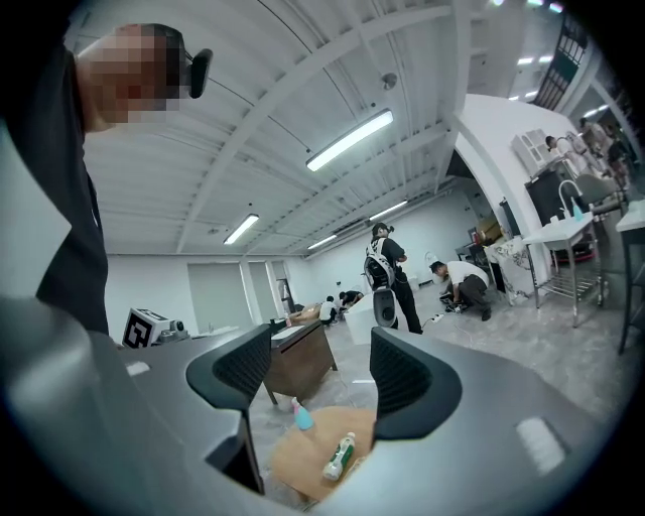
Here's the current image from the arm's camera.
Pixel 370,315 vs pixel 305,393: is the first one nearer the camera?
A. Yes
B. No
B
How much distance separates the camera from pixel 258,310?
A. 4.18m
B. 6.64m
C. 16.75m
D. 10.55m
A
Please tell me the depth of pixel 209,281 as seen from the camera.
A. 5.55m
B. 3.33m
B
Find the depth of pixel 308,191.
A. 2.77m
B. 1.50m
A
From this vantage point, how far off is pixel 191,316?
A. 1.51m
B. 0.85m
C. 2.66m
C
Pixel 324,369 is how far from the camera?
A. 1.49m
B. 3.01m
A
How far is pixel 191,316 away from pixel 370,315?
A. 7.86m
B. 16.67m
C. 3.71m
C
